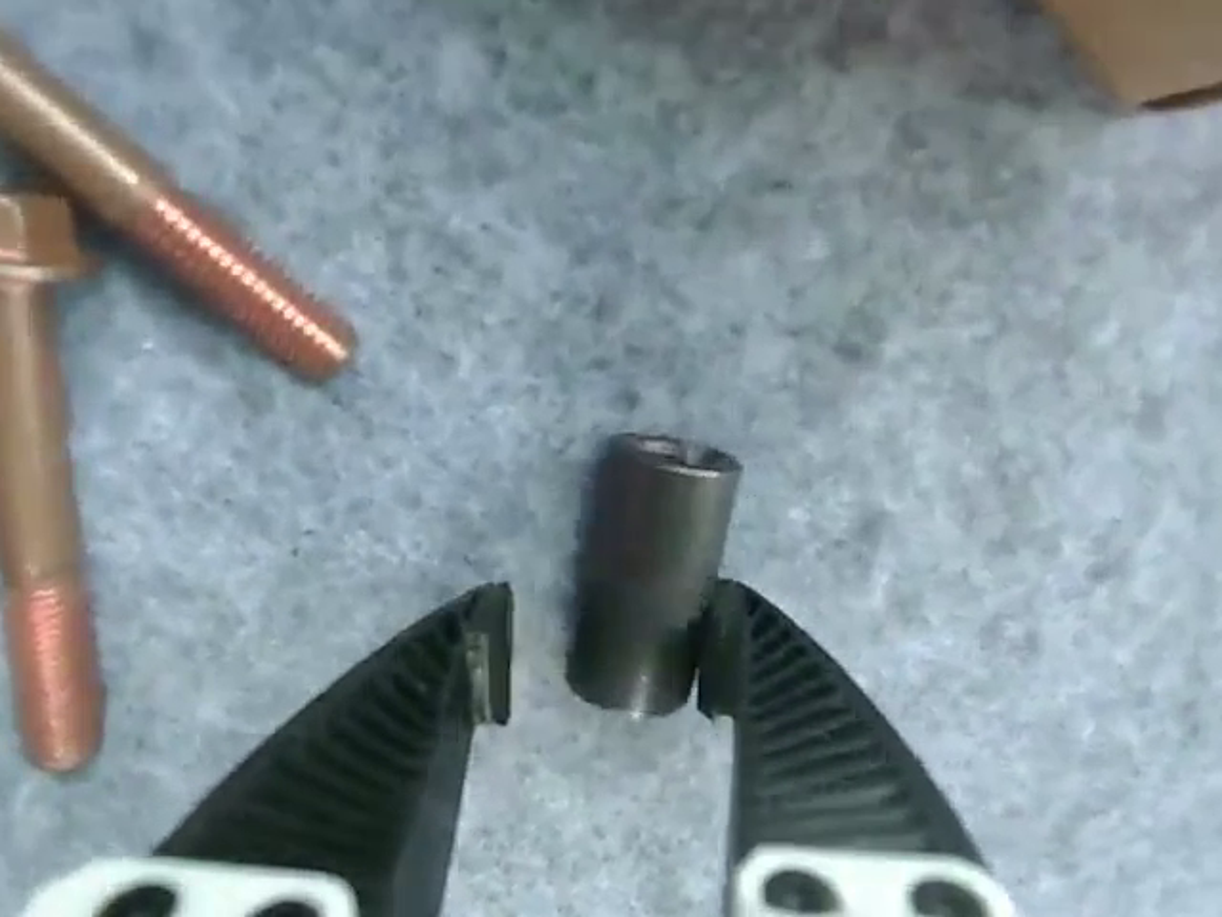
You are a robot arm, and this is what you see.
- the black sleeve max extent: 0.036 m.
